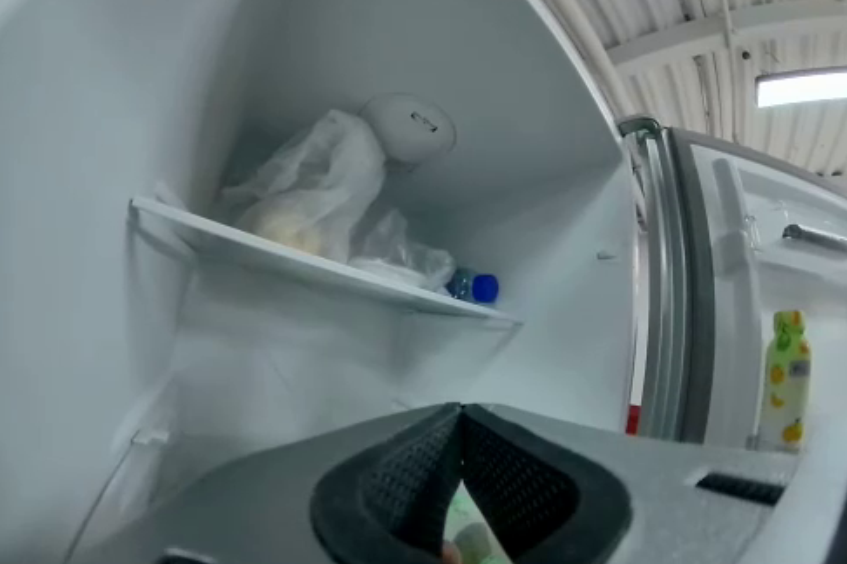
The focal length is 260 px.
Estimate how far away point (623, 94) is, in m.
1.133
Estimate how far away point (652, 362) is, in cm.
23.9
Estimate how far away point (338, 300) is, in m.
0.448
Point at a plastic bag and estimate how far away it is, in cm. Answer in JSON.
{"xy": [387, 255], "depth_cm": 29.5}
